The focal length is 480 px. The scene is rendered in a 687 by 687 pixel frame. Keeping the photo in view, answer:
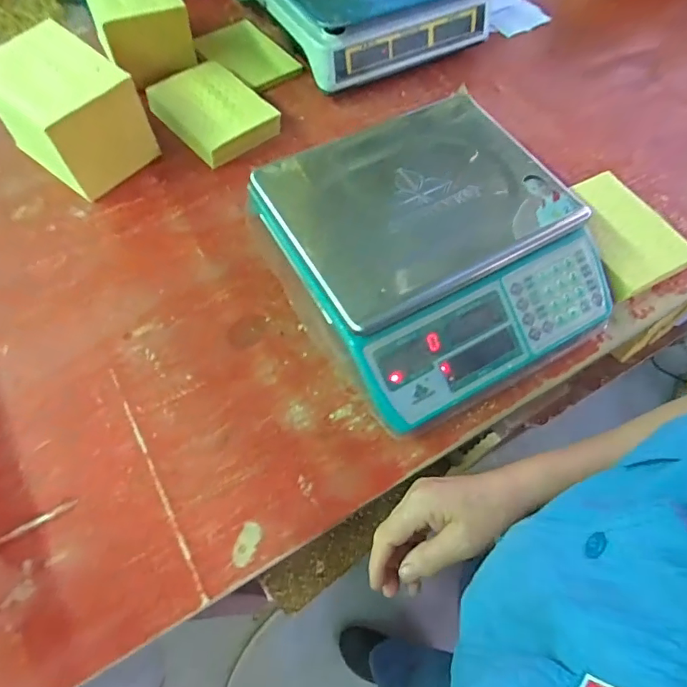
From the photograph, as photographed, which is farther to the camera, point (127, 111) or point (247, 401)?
point (127, 111)

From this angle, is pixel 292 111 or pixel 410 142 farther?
pixel 292 111

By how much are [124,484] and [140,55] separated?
22.77 inches

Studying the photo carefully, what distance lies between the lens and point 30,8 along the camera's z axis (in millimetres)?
1976

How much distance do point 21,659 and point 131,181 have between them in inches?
20.84

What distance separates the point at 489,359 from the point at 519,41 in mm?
674

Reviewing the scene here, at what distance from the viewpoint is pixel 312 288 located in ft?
1.568

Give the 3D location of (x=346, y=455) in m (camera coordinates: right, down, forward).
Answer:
(0.003, 0.113, 0.487)

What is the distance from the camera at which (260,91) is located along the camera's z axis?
732mm

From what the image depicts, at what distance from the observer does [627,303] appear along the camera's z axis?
0.588m

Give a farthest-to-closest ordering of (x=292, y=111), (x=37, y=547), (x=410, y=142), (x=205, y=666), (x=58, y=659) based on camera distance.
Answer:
(x=205, y=666), (x=292, y=111), (x=410, y=142), (x=37, y=547), (x=58, y=659)

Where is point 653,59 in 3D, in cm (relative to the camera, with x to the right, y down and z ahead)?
(54.5, -50.1, 85.2)

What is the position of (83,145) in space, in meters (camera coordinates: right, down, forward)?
(-0.301, -0.229, 0.560)

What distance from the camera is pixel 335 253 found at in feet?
1.560

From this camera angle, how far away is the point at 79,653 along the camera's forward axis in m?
0.395

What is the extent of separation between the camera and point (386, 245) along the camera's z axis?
0.490 m

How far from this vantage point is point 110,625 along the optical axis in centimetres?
40.7

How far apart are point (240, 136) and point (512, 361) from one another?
0.457 metres

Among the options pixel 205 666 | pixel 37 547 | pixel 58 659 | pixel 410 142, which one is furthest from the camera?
pixel 205 666

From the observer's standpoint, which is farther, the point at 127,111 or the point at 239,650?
the point at 239,650

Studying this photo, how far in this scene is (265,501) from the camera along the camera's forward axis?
17.95 inches

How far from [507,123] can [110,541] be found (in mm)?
749

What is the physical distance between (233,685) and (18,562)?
0.860m
